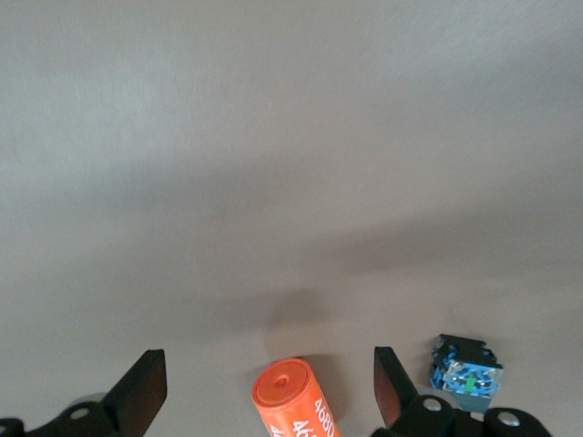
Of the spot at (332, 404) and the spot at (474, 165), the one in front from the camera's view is the spot at (474, 165).
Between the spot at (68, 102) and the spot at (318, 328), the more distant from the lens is the spot at (318, 328).
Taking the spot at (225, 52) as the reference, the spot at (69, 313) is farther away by 6.9 centimeters.
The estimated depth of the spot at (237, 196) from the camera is 22.7 centimeters.
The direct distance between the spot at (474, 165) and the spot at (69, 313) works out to 30.4 centimeters.
